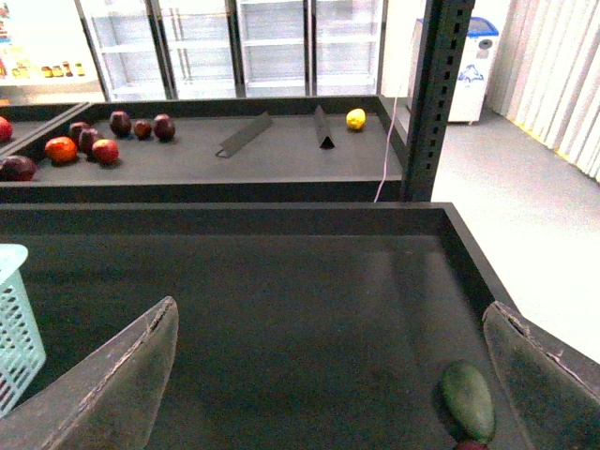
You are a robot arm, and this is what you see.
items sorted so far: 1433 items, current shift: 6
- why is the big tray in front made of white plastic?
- the big tray in front is actually black, not white.
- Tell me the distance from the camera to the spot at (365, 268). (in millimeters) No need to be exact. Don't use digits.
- seven hundred seventeen millimetres
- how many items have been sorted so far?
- 1433 items
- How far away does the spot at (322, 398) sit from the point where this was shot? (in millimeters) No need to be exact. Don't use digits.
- four hundred ninety-one millimetres
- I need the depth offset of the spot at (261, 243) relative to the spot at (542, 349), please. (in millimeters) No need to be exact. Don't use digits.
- seven hundred nine millimetres
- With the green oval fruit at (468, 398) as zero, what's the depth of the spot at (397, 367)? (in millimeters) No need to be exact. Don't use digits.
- eighty-seven millimetres
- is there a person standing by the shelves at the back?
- no, there's nobody by the shelves.
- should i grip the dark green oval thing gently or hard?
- gently
